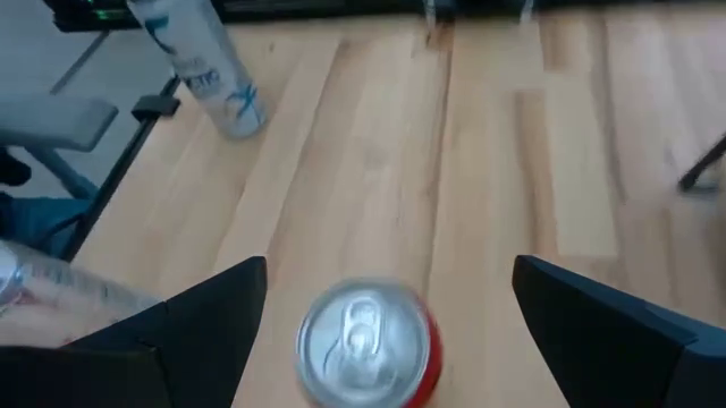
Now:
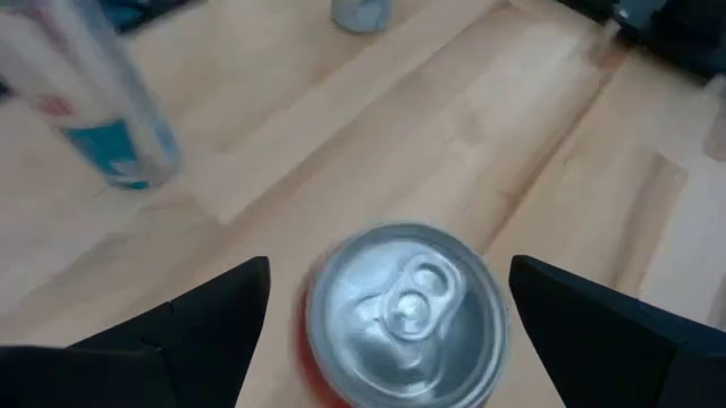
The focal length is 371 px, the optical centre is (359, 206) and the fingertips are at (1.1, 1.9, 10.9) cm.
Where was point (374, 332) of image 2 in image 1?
[345, 362]
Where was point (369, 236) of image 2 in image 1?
[324, 300]
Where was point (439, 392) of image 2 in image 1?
[400, 379]
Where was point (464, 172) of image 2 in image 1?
[385, 190]
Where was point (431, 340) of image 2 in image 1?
[381, 350]
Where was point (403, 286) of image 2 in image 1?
[350, 325]
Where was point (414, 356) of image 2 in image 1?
[375, 366]
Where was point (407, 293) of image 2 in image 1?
[355, 329]
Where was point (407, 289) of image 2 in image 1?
[355, 324]
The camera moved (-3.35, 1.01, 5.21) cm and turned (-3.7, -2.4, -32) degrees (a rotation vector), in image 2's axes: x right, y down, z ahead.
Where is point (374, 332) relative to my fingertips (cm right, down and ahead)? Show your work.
In image 1: (345, 362)
Lens distortion: small
With the camera's turn undone = (345, 362) rotated by (3.7, 2.4, 32) degrees = (288, 309)
Disparity in x = 288 − 374 = -86 px
Pixels from centre = 288 − 359 = -71 px
Depth = (focal length × move right − pixels from centre × move ahead) / disparity = (371 × (-3.35) − (-71) × 5.21) / (-86) = (-1242.85 − (-369.91)) / (-86) = -872.94 / (-86) = 10.2 cm
Right of the camera = (x − centre x) × depth / focal length = (374 − 359) × 10.2 / 371 = 0.4 cm
Down from the camera = (y − centre y) × depth / focal length = (332 − 206) × 10.2 / 371 = 3.5 cm
From the fingertips = (right, down, depth) − fingertips = (0.4, 3.5, 10.2) − (1.1, 1.9, 10.9) = (-0.7, 1.6, -0.7) cm
Between the fingers? maybe
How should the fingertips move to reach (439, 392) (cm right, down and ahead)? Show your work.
In image 1: (400, 379)
Lens distortion: small
With the camera's turn undone = (400, 379) rotated by (3.7, 2.4, 32) degrees = (325, 351)
Disparity in x = 325 − 439 = -114 px
Pixels from centre = 325 − 359 = -34 px
Depth = (focal length × move right − pixels from centre × move ahead) / disparity = (371 × (-3.35) − (-34) × 5.21) / (-114) = (-1242.85 − (-177.14)) / (-114) = -1065.71 / (-114) = 9.3 cm
Right of the camera = (x − centre x) × depth / focal length = (439 − 359) × 9.3 / 371 = 2.0 cm
Down from the camera = (y − centre y) × depth / focal length = (392 − 206) × 9.3 / 371 = 4.7 cm
From the fingertips = (right, down, depth) − fingertips = (2.0, 4.7, 9.3) − (1.1, 1.9, 10.9) = (0.9, 2.8, -1.6) cm
Between the fingers? no
